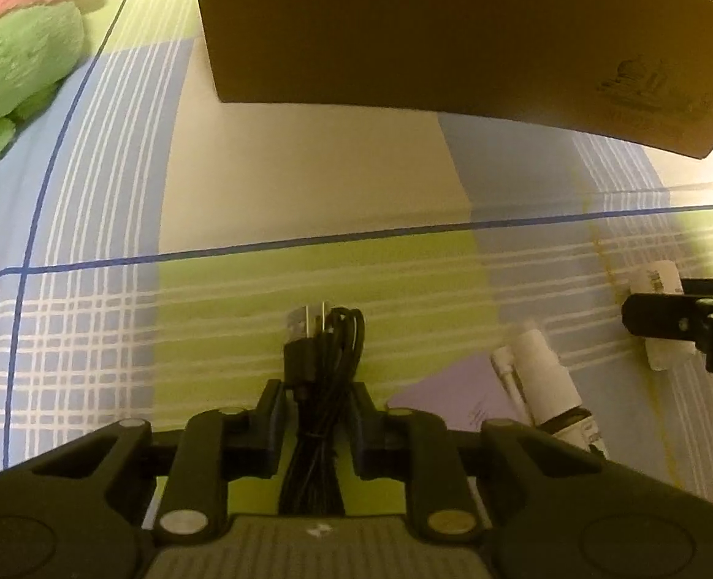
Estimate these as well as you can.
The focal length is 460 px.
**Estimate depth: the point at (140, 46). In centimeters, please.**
Approx. 25.6 cm.

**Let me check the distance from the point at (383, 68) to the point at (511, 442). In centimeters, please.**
Approx. 19.4 cm.

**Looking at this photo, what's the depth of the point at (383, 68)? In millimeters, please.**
Approx. 215 mm.

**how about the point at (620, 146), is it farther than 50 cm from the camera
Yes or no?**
No.

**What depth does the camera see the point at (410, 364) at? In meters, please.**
Approx. 0.181 m.

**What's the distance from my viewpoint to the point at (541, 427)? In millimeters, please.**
Approx. 158 mm.

